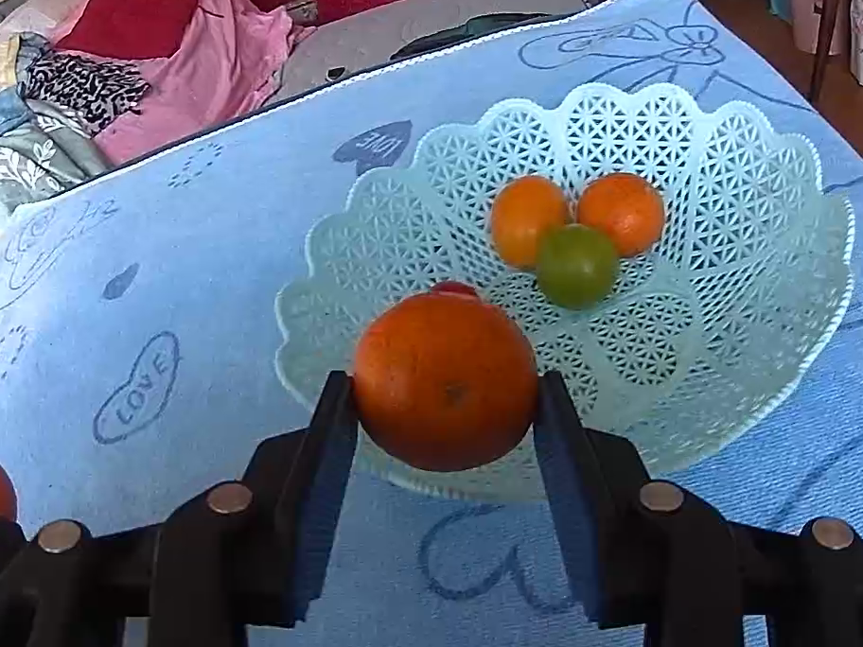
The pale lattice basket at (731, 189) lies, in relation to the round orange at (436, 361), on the right side of it in the image.
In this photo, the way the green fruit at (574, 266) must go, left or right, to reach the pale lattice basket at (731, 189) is right.
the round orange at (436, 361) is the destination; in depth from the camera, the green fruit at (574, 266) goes closer
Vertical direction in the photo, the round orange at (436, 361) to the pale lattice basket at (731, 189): up.
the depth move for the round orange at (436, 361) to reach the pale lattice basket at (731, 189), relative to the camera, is farther
